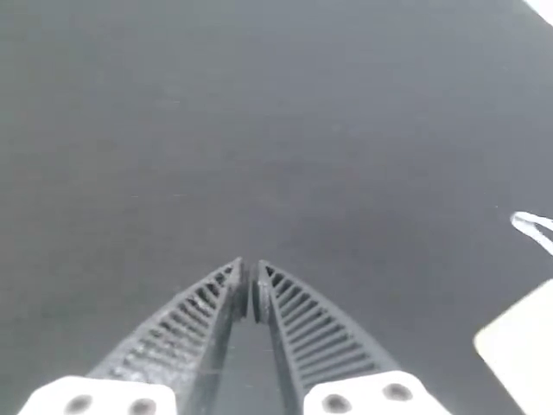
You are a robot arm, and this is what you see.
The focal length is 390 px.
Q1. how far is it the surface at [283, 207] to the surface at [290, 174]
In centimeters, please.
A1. Roughly 2.4 centimeters

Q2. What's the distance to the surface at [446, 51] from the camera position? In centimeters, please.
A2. Roughly 29.4 centimeters

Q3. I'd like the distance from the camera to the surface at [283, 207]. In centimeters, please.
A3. Roughly 24.9 centimeters

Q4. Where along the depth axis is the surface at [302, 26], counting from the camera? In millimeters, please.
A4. Roughly 303 millimeters

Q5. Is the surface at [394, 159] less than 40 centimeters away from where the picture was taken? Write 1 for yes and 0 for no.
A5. 1

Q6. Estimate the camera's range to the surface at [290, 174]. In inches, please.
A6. Roughly 10.1 inches

